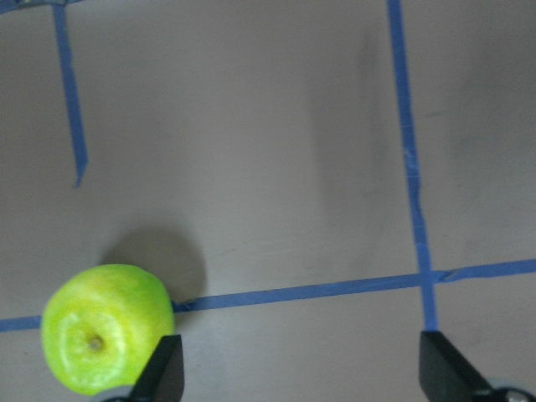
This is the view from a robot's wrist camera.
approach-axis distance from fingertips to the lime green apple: 8 cm
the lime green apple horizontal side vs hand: Left
